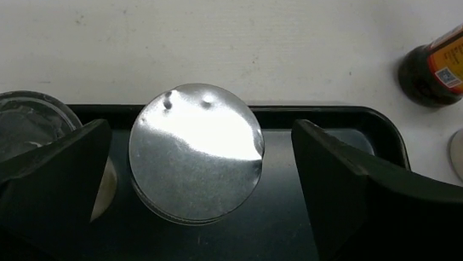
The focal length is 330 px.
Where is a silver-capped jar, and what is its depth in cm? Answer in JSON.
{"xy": [196, 142], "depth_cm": 13.7}
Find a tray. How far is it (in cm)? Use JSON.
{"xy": [260, 248], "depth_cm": 26.7}
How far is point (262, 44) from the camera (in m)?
0.335
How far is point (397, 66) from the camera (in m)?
0.353
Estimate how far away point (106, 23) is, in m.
0.315
